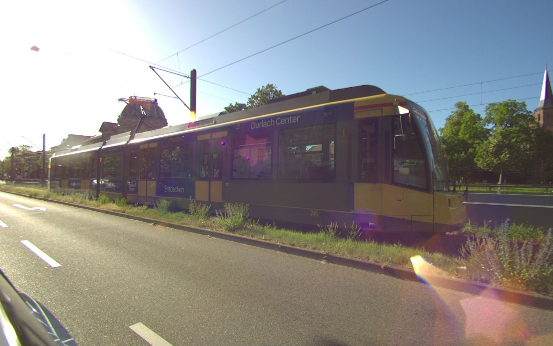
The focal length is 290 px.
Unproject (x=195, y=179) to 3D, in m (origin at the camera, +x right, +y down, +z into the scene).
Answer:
(-2.50, 0.24, 9.37)

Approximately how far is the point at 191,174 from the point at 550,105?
94830 mm

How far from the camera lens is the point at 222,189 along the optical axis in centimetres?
850

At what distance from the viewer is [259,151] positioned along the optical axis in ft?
25.0

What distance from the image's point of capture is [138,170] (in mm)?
12196

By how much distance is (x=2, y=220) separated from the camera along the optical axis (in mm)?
10144

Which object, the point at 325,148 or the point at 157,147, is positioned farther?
the point at 157,147

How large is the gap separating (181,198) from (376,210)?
6756 millimetres

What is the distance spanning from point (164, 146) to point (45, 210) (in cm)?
717

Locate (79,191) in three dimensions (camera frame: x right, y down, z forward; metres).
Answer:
(-11.63, 1.15, 17.33)

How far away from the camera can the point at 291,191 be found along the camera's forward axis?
22.5ft

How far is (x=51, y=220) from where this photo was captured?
9917mm

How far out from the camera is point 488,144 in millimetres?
27156

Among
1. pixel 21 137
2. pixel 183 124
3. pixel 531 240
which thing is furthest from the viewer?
pixel 21 137

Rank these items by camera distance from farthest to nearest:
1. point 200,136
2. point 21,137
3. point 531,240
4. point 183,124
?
point 21,137, point 183,124, point 200,136, point 531,240

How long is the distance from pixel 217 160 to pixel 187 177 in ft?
5.77

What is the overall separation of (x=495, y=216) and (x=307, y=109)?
5394 mm

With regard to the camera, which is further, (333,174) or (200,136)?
(200,136)

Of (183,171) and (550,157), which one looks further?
(550,157)

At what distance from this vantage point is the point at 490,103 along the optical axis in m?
55.3

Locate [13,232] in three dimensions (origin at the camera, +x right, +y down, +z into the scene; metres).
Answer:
(-7.09, 1.60, 7.87)

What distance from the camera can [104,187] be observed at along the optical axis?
1472 cm

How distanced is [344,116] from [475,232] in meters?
4.09
